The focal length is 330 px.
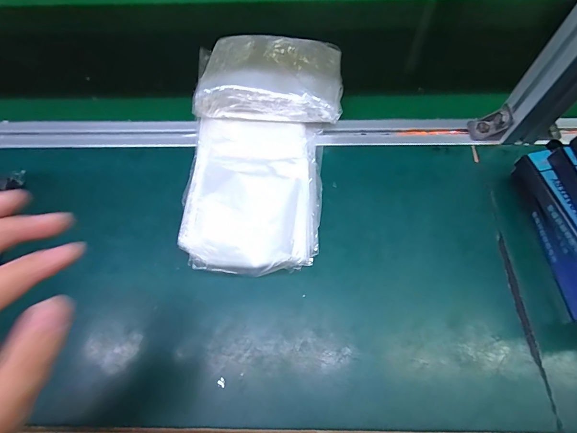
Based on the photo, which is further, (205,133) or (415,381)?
(205,133)

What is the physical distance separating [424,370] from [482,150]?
26.8cm

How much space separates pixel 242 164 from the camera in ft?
1.248

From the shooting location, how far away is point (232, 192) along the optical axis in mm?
365

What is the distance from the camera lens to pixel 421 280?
32.6cm

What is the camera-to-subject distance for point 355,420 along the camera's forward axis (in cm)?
27.4

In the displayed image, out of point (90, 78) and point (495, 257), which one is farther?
point (90, 78)

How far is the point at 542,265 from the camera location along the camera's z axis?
33.4cm

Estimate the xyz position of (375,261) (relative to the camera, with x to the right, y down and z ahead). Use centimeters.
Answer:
(9.0, 4.6, 33.7)

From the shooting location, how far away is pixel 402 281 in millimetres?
327

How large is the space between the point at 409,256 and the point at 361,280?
5.6 centimetres

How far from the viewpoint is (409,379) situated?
287 mm

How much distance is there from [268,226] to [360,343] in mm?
145

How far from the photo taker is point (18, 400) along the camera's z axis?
0.543 feet

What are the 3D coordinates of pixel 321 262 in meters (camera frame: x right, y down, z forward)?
(0.034, 0.047, 0.337)

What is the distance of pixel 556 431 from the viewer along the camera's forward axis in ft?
0.887

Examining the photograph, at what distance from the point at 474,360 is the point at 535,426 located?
6.2cm

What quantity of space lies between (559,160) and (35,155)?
0.578 m

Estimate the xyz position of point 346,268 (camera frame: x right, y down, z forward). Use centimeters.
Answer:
(5.9, 5.3, 33.5)

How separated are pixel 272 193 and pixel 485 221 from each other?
0.760 feet

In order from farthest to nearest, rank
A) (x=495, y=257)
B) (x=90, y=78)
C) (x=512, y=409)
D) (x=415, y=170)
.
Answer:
(x=90, y=78), (x=415, y=170), (x=495, y=257), (x=512, y=409)

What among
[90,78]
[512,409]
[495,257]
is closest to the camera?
[512,409]
